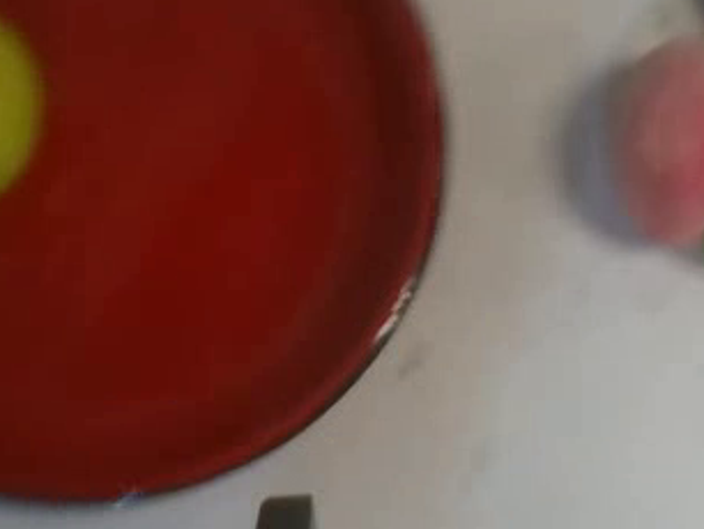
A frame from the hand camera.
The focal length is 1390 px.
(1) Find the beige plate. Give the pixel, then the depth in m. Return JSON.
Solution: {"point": null, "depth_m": null}
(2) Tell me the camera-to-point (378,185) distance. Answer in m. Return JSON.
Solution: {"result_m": 0.502}
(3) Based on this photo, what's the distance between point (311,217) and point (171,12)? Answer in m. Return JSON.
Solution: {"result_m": 0.092}
